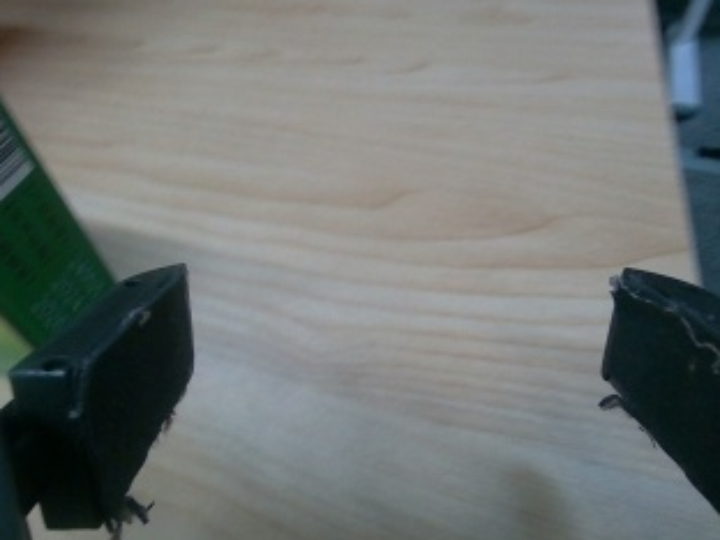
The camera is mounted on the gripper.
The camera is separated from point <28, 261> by 110 millimeters.
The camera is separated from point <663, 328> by 79 millimeters.
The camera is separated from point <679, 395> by 77 millimeters.
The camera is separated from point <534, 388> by 131 millimeters.
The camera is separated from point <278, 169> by 199 millimeters.
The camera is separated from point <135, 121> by 230 millimeters.
